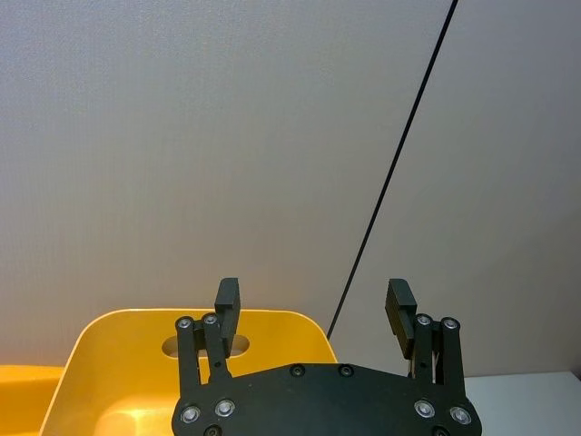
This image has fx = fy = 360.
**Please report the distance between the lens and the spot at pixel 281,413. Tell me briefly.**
Estimated at 0.108m.

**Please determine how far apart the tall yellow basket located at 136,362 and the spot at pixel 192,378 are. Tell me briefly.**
Close to 0.240m.

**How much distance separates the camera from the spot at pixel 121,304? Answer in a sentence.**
I'd estimate 0.300m.

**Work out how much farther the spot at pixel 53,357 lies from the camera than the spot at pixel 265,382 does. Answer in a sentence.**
The gap is 0.195m.

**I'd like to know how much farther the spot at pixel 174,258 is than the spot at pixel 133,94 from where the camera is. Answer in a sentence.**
That's about 0.069m.

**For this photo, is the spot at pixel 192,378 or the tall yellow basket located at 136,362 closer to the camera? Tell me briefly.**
Closer: the spot at pixel 192,378

